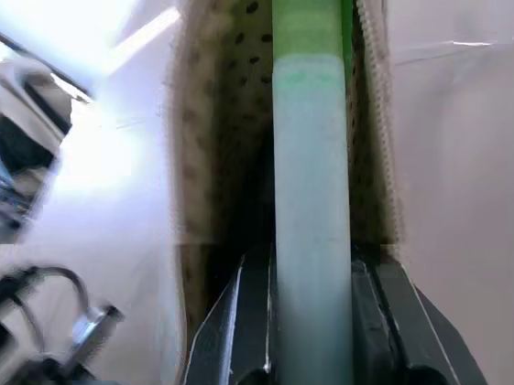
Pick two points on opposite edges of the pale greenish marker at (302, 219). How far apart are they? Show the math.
Real size ≈ 1.4 cm
Opposite edges: (276, 220), (348, 218)
Size in pixels = √((348 − 276)² + (220 − 218)²) = 72 px
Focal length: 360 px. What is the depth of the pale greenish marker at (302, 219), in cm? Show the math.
Depth = focal length × real size / size in pixels = 360 × 1.4 / 72 = 7.0 cm
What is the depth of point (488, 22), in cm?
19.7
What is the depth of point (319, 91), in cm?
7.0
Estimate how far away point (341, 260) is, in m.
0.068
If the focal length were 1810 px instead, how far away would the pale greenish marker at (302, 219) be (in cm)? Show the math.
Depth = focal length × real size / size in pixels = 1810 × 1.4 / 72 = 35.2 cm
